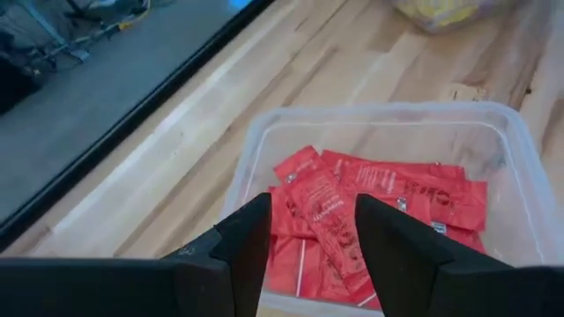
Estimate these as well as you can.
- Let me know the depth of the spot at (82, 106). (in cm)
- 209.0 centimeters
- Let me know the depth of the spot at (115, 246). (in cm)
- 32.6 centimeters
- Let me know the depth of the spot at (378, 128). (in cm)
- 33.7 centimeters
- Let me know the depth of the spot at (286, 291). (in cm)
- 24.1 centimeters
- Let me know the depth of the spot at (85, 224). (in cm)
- 35.6 centimeters
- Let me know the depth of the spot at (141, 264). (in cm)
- 3.7 centimeters
